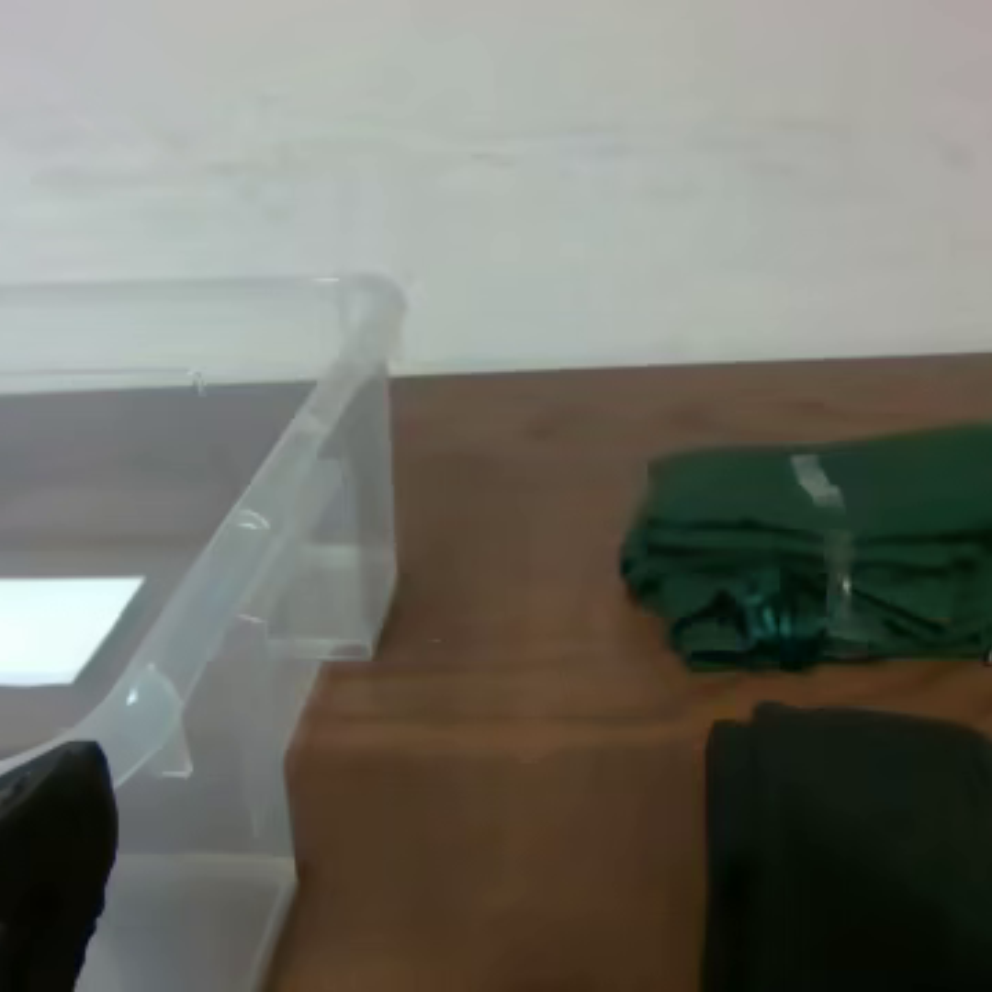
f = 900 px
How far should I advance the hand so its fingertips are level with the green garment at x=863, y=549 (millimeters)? 234
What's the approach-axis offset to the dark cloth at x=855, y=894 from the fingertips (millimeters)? 98
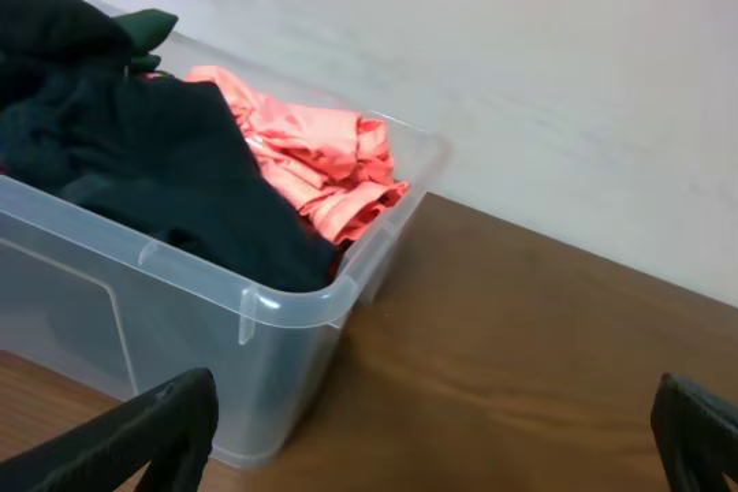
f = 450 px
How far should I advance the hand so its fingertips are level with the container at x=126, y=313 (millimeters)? 92
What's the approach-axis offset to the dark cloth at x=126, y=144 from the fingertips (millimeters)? 169
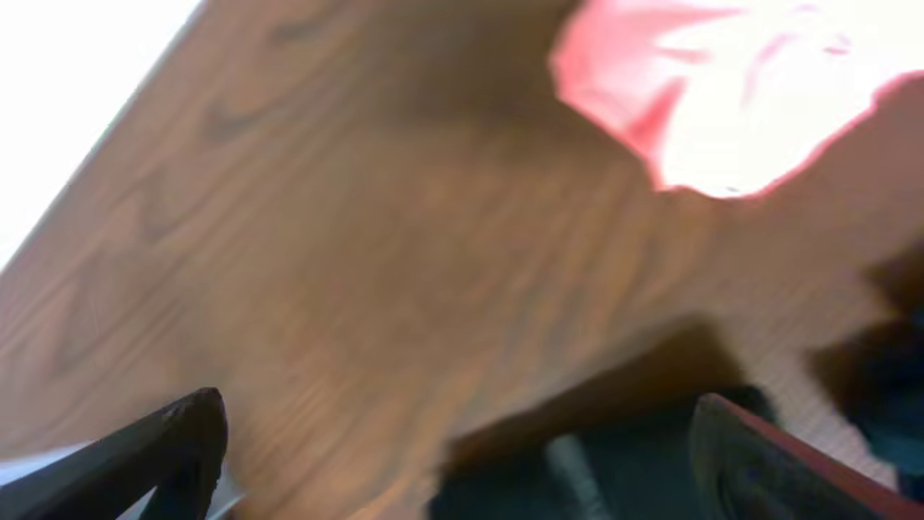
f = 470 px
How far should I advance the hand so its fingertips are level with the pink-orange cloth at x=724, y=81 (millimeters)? 128
